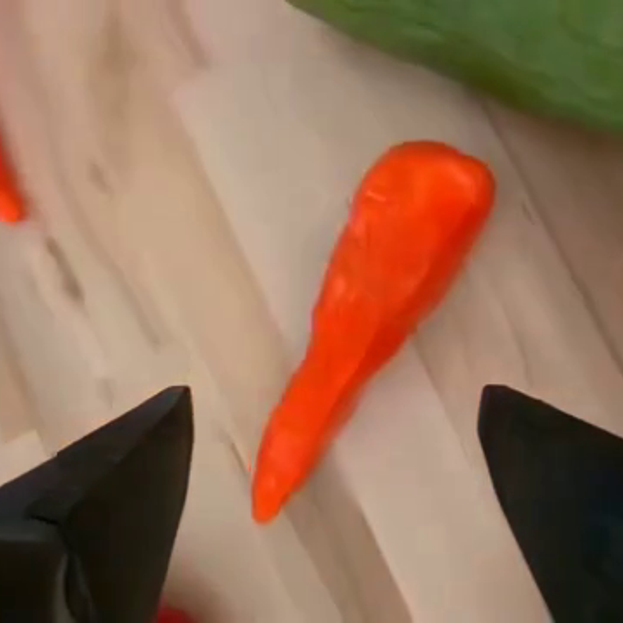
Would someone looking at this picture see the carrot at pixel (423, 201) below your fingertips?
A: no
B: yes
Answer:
A
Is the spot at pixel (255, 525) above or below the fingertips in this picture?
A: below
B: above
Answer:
A
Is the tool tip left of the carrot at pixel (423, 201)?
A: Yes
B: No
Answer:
A
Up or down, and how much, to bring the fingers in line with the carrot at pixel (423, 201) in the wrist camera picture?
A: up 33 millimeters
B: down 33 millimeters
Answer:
A
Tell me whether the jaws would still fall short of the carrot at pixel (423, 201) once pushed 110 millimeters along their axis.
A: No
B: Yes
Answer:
A
